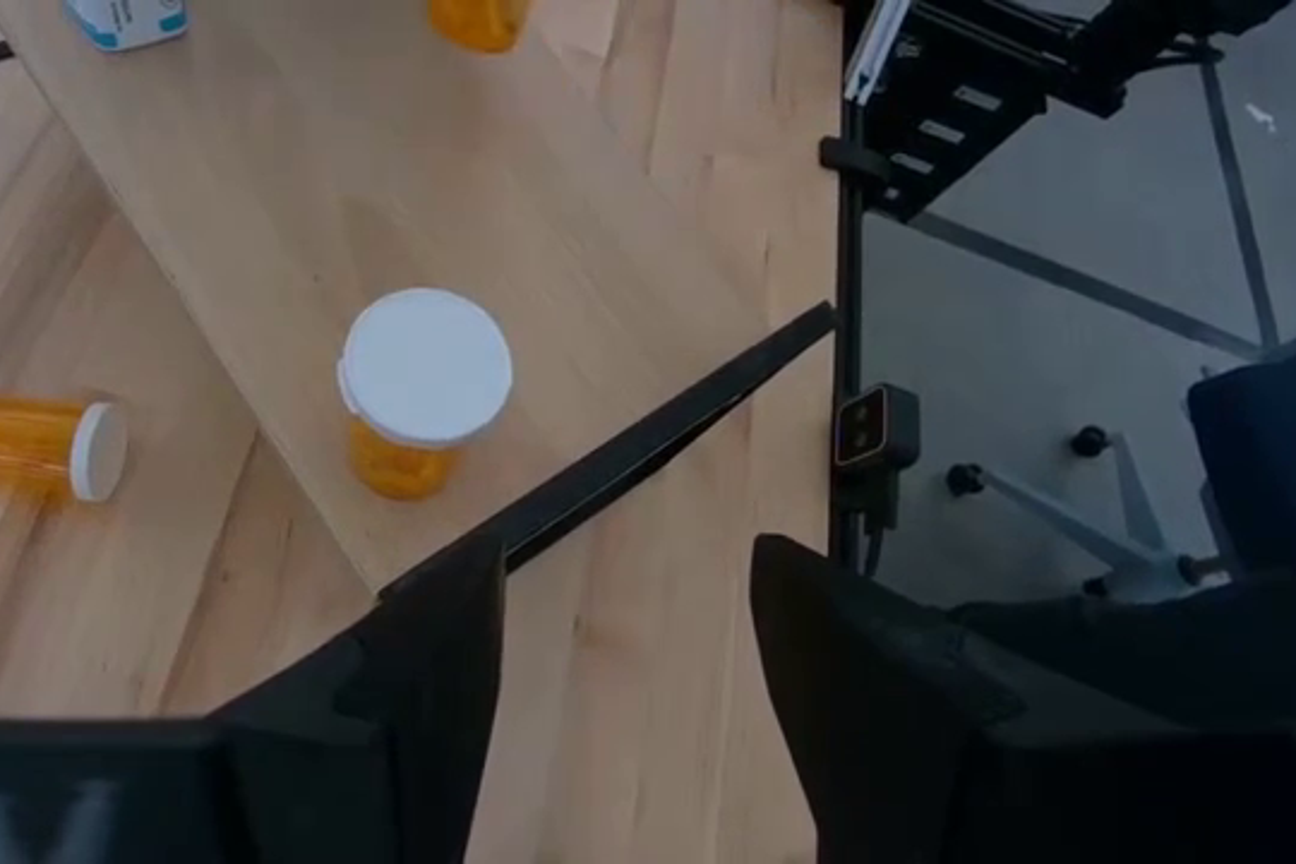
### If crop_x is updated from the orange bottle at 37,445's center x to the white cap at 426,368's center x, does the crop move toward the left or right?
right

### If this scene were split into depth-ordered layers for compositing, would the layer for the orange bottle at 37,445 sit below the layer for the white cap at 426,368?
yes

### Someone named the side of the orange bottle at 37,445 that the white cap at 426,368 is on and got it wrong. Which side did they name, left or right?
left

